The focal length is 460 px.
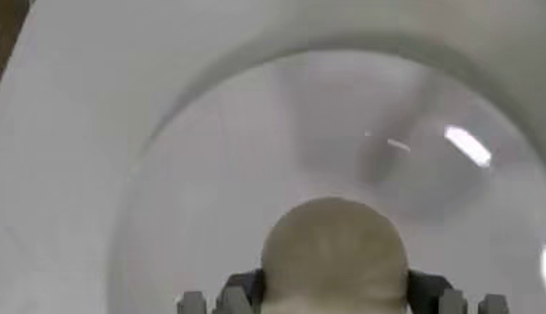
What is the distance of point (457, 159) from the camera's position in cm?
29.9

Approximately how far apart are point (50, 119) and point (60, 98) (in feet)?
0.05

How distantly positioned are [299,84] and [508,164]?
148 millimetres

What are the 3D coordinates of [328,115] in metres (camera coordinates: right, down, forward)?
(0.037, -0.027, 0.302)

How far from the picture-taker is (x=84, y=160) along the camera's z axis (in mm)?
334

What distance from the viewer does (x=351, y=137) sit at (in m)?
0.31

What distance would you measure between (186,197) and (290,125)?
0.09 m

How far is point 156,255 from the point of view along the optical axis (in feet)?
1.06

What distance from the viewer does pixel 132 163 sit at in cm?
33.1

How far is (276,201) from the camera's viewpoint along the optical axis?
318mm

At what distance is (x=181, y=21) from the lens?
1.051ft

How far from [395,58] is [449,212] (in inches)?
4.39

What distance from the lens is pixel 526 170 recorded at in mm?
291

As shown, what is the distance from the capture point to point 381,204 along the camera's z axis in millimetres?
312

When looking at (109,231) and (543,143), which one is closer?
(543,143)

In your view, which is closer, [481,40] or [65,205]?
[481,40]

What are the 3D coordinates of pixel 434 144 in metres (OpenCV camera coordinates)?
(0.107, -0.008, 0.298)

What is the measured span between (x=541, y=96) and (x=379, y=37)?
118mm

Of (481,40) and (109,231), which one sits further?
(109,231)

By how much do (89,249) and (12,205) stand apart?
62 millimetres

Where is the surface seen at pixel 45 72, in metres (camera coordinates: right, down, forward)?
(-0.154, -0.057, 0.332)
